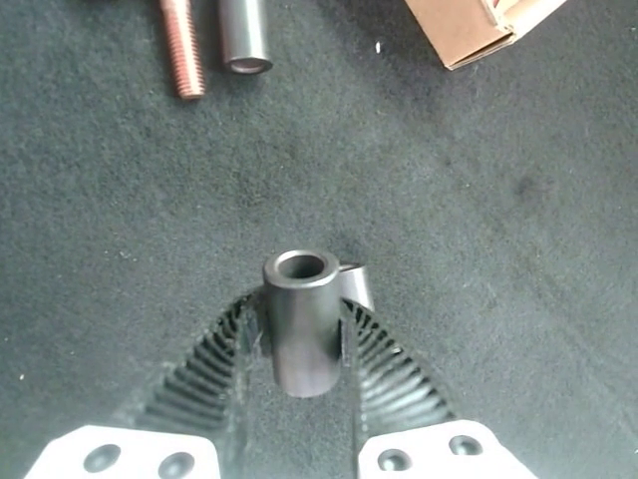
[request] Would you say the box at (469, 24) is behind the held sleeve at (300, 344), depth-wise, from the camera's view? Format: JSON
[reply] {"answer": true}
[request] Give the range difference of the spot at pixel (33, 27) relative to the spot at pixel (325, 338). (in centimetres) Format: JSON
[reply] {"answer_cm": 3.5}
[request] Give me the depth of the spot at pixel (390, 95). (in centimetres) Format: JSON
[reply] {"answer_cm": 19.4}
